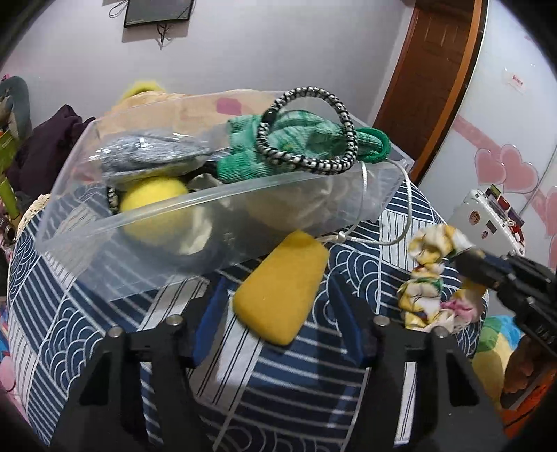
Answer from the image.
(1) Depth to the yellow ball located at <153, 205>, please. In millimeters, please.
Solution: The depth of the yellow ball located at <153, 205> is 77 mm.
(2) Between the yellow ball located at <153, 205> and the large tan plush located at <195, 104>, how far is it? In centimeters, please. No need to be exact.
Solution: The yellow ball located at <153, 205> lies at a distance from the large tan plush located at <195, 104> of about 16 cm.
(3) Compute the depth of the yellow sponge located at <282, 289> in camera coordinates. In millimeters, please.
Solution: The yellow sponge located at <282, 289> appears at a camera distance of 110 mm.
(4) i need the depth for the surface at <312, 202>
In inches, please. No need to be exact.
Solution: Along the camera's viewing axis, the surface at <312, 202> is 5 in out.
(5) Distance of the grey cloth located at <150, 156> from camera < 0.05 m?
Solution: no
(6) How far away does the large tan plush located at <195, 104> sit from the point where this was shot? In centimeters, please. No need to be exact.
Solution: In this image, the depth of the large tan plush located at <195, 104> is roughly 18 cm.
